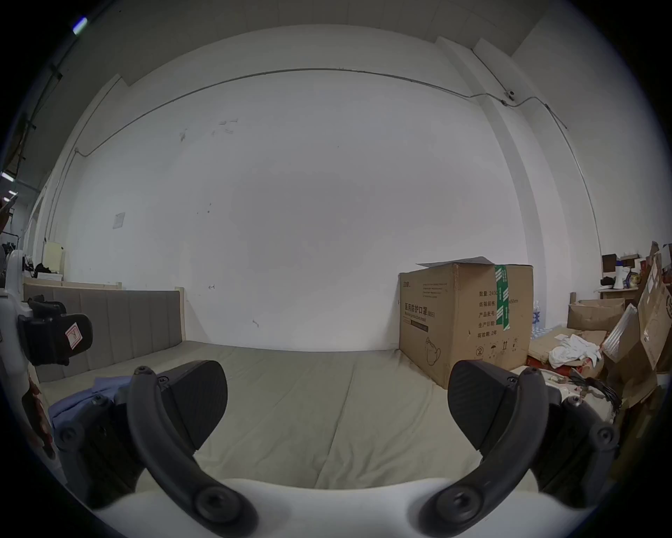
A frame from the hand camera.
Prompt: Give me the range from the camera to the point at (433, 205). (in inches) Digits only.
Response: 51.0

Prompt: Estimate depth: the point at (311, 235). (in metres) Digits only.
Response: 1.245

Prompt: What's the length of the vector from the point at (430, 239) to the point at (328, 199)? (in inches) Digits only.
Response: 29.7

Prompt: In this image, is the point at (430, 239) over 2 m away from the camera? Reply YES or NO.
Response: NO

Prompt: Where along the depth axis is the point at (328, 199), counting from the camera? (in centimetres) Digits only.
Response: 127.5

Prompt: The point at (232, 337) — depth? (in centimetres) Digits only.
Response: 115.1

